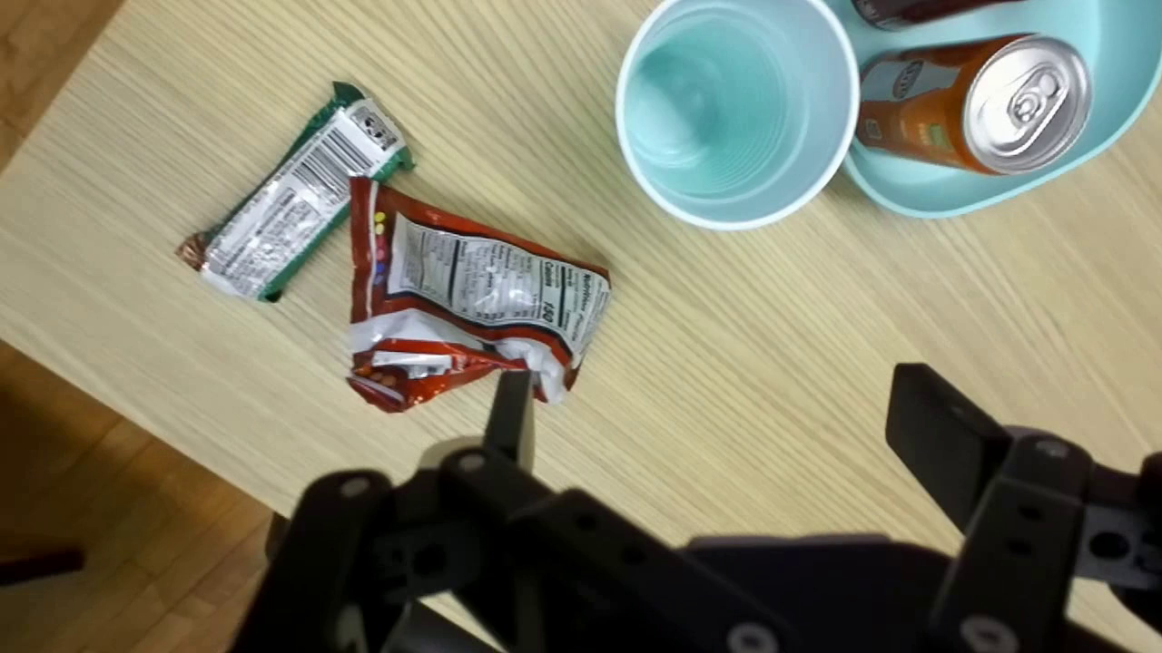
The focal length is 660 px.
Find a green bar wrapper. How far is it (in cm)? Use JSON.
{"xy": [300, 196], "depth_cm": 32.9}
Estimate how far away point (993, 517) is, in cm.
8.8
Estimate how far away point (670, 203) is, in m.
0.254
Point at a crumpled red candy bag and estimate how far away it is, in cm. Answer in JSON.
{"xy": [482, 290], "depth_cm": 32.6}
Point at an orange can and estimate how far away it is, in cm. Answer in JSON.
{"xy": [961, 105], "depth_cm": 26.8}
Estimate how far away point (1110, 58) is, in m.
0.366
